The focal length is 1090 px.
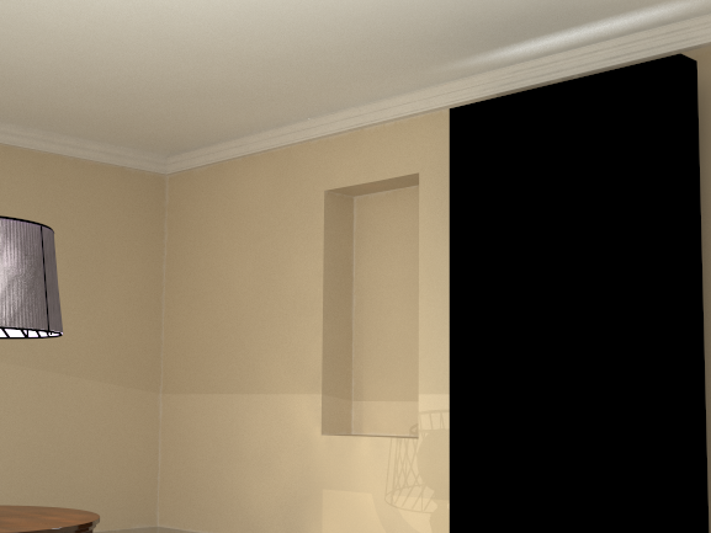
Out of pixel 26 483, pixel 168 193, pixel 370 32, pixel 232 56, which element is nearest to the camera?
pixel 370 32

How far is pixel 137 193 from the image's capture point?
6.93 m

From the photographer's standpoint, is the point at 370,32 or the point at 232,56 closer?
the point at 370,32

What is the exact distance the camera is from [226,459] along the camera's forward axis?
252 inches

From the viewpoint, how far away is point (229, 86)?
217 inches

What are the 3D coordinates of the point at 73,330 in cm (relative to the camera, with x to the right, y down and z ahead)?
(-169, 38, 652)

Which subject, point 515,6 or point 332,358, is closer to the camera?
point 515,6

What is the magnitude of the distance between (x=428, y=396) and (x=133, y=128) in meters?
2.43

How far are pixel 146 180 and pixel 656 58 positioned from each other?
354 centimetres

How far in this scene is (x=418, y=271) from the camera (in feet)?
19.0

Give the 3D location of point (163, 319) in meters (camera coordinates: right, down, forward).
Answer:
(-1.23, 0.34, 6.99)

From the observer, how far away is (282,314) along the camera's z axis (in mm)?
6168

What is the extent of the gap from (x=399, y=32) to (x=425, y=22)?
6.3 inches

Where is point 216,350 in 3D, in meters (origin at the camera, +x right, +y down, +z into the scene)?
(-0.84, 0.51, 6.57)

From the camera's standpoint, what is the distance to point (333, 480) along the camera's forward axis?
18.9ft

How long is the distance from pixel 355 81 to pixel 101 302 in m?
2.30

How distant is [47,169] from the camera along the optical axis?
21.3ft

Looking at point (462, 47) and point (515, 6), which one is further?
point (462, 47)

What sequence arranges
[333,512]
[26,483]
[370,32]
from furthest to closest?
[26,483] → [333,512] → [370,32]

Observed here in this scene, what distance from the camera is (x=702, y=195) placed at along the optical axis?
441 cm

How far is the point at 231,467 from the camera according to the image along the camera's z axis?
637cm

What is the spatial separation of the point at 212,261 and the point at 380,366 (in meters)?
1.39

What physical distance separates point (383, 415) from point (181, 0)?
2.54 metres
